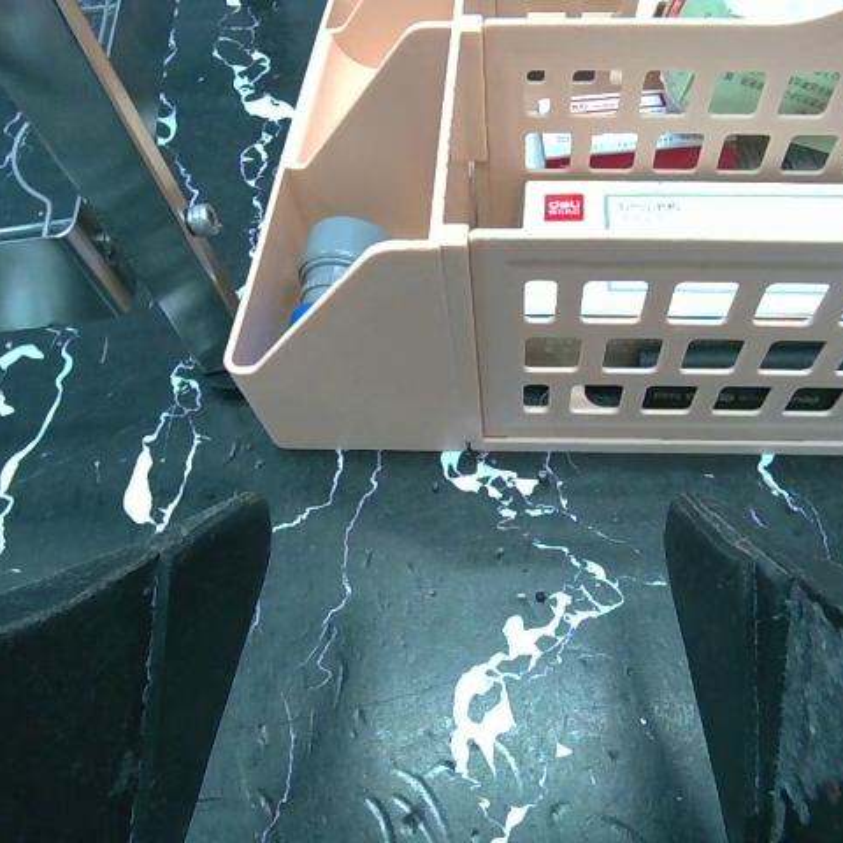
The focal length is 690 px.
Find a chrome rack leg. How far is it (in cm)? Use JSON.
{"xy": [41, 48], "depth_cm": 13.7}
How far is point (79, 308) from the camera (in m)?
0.182
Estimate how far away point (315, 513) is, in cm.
20.9
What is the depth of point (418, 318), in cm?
16.3
